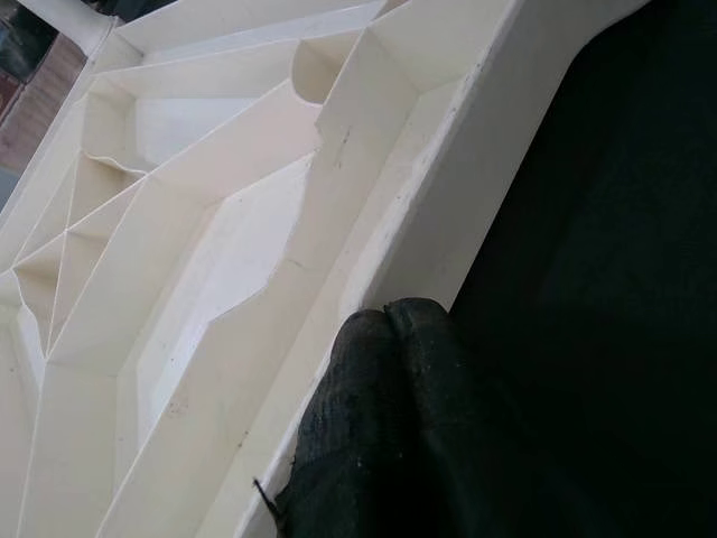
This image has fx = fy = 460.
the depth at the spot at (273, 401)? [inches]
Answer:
Somewhere near 4.8 in.
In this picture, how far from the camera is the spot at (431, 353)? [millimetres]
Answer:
67 mm or so.
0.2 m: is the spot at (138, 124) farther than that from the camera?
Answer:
yes
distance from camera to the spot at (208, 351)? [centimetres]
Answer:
Roughly 11.5 cm.
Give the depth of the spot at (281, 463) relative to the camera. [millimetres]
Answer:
Roughly 86 mm from the viewpoint.
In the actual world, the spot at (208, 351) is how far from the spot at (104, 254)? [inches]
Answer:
roughly 4.0 in
